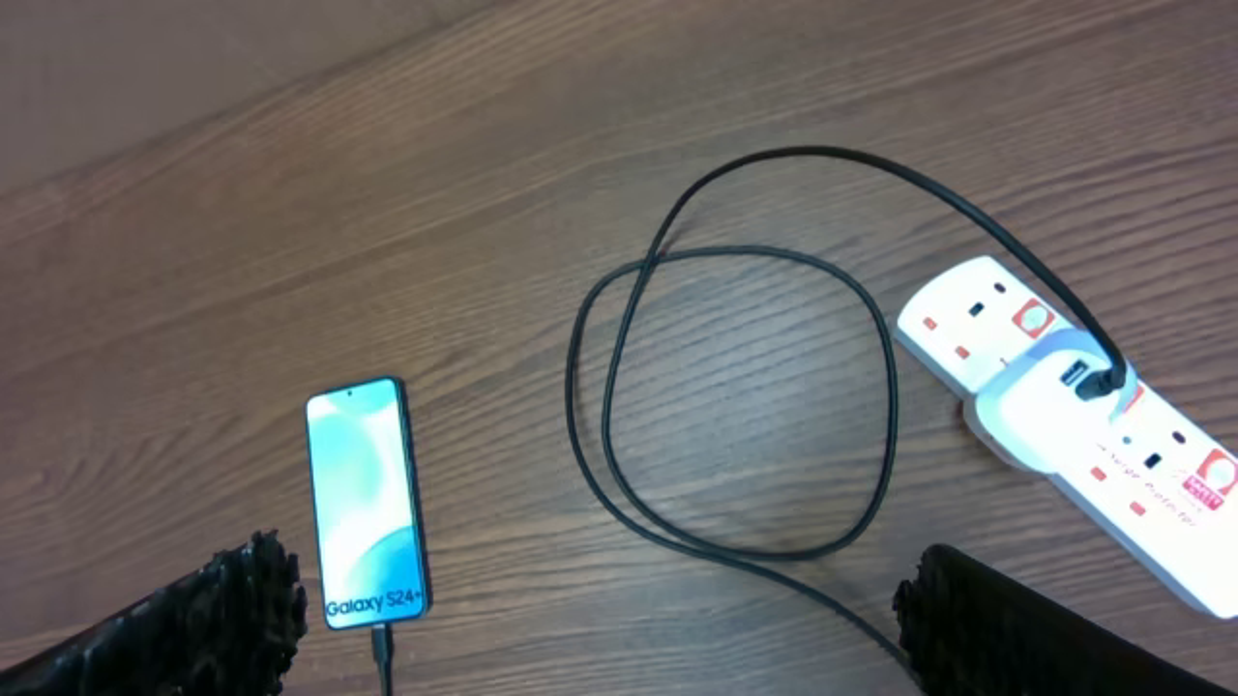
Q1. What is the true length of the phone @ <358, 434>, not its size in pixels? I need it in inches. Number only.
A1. 6.2

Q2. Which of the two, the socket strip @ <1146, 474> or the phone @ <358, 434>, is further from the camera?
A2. phone

